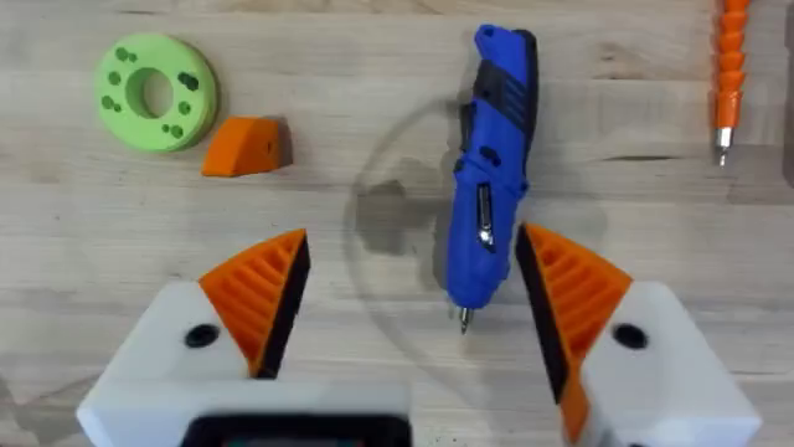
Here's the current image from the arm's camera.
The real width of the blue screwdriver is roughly five centimetres.
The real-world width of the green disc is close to nine centimetres.
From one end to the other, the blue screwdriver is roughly twenty centimetres.
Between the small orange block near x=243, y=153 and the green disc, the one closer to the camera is the small orange block.
